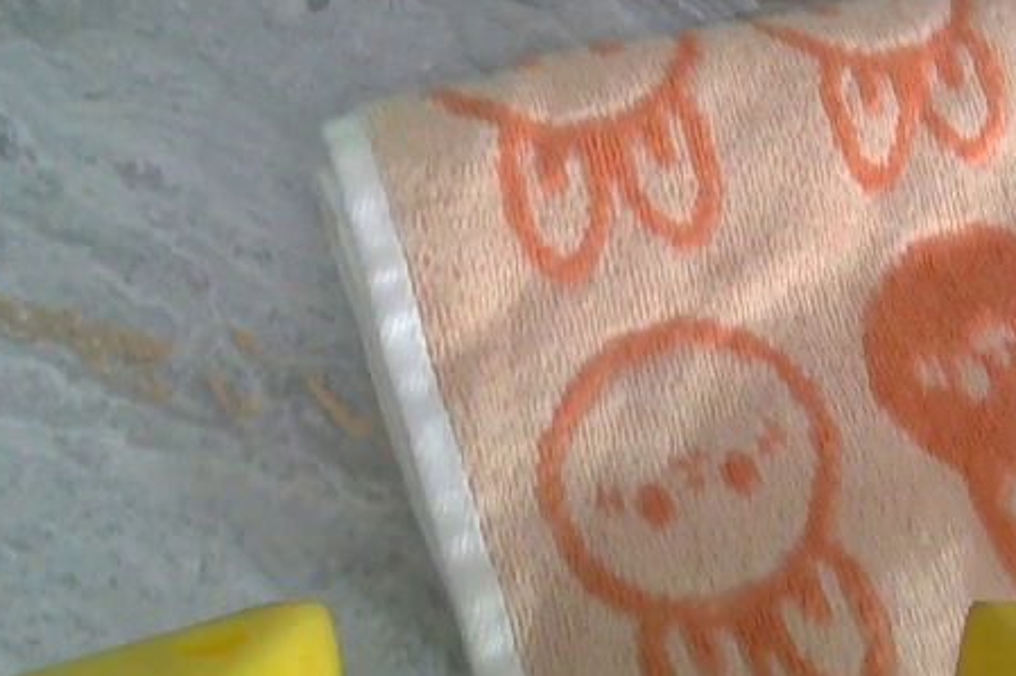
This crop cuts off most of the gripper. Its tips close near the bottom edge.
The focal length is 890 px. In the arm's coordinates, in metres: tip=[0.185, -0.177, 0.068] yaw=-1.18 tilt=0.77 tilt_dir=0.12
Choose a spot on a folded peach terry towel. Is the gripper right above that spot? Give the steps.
Folded peach terry towel: at (919, 344)
Where the gripper would land: (582, 634)
Error right in the image: about 0.057 m
Error up in the image: about 0.046 m
Image right, in the arm's axes = (cos(yaw), sin(yaw)) = (cos(-1.18), sin(-1.18)) = (0.381, -0.925)
Image up, in the arm's axes = (-sin(yaw), cos(yaw)) = (0.925, 0.381)
Move = error right * image right + error up * image up = 0.057 * (0.381, -0.925) + 0.046 * (0.925, 0.381) = (0.064, -0.035) m
New position = tip + move = (0.185, -0.177) + (0.064, -0.035) = (0.249, -0.212) m
Distance to move = sqrt(0.064^2 + (-0.035)^2) = 0.073 m
Lined up (within 0.02 m)? 0.073 >= 0.02, so no
